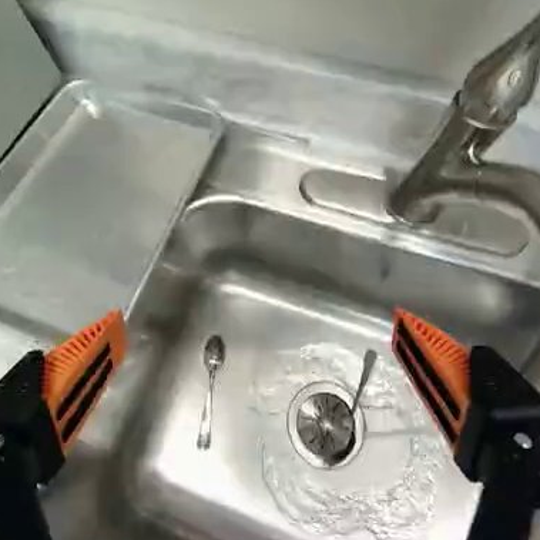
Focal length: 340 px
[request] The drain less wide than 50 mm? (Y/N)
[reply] N
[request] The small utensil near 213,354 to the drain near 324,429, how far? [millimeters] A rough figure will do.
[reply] 194
